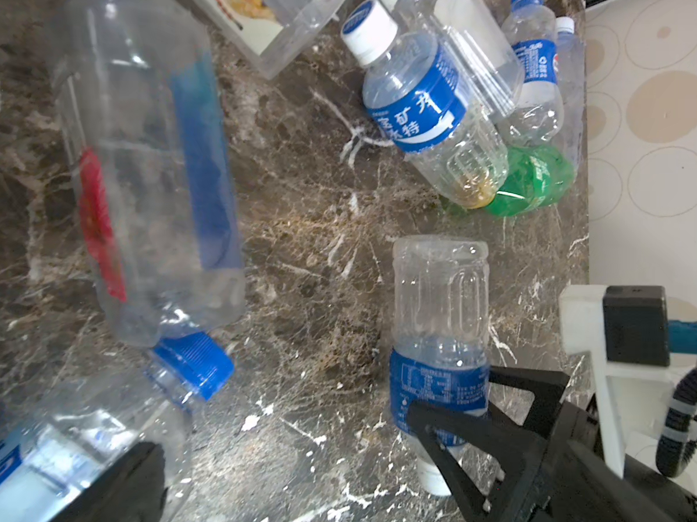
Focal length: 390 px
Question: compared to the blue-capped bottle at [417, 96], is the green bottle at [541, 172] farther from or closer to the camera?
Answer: farther

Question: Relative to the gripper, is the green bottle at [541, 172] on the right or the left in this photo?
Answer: right

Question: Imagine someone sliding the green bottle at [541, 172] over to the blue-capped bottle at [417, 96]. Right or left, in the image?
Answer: left

